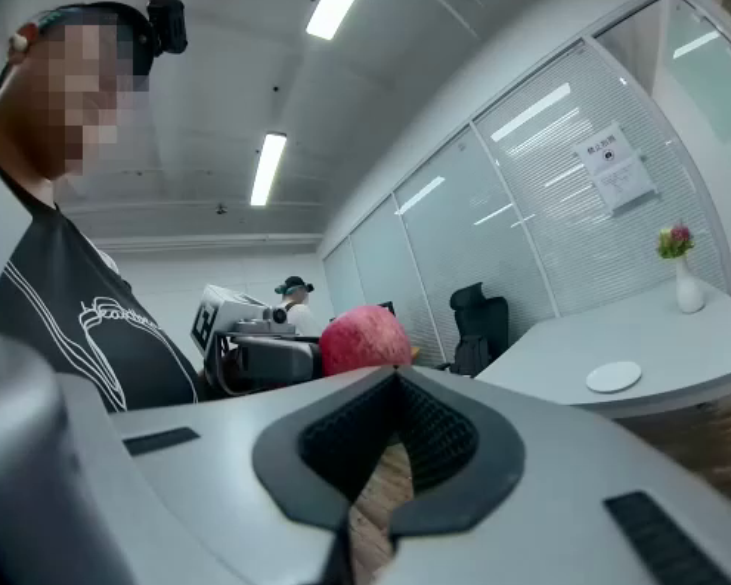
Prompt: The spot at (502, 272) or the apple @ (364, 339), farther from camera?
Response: spot at (502, 272)

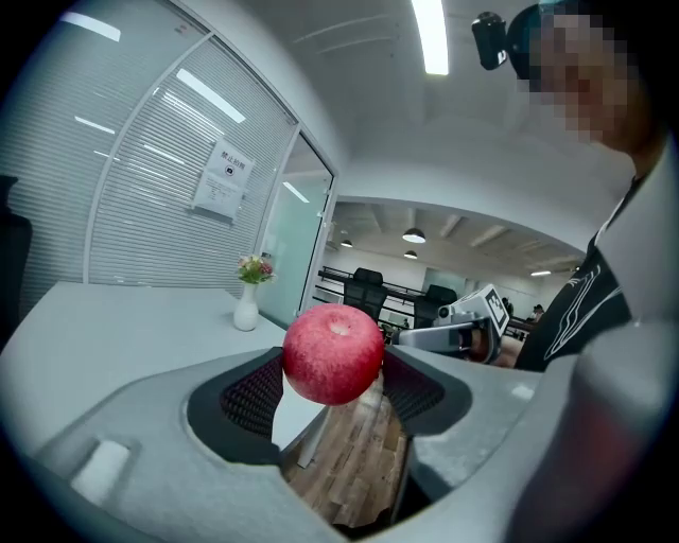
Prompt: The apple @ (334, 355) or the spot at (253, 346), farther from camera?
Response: spot at (253, 346)

